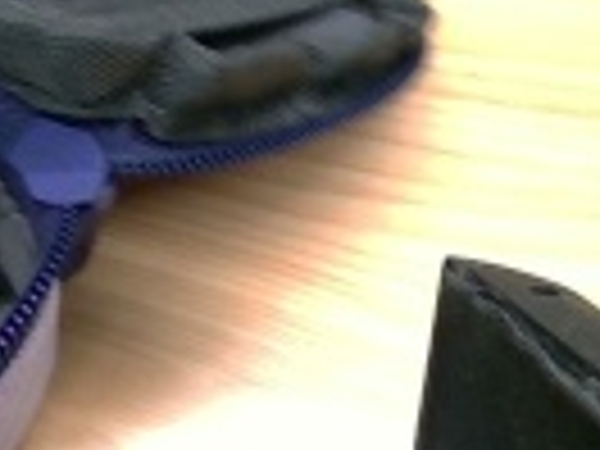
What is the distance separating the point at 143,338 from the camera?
151 millimetres

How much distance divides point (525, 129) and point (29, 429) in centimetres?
10.1

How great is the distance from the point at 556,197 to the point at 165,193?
0.211ft

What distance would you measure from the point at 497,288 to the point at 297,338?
0.060 m

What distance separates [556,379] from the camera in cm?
8.7

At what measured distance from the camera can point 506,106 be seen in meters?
0.190

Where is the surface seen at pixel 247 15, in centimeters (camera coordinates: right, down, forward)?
(-0.8, -2.9, 14.3)

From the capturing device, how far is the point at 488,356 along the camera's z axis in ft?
0.316

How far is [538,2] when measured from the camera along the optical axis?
0.207 m

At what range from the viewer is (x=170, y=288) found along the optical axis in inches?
6.18

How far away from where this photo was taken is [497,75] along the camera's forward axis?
0.194 metres

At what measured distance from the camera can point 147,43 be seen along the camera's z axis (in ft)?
0.405

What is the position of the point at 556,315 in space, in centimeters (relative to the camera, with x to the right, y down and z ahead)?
(2.2, 0.8, 9.5)

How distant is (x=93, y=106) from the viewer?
0.127 m

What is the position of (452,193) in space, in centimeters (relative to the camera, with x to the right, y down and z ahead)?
(2.4, -0.5, 17.6)

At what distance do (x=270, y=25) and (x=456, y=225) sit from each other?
0.050 meters
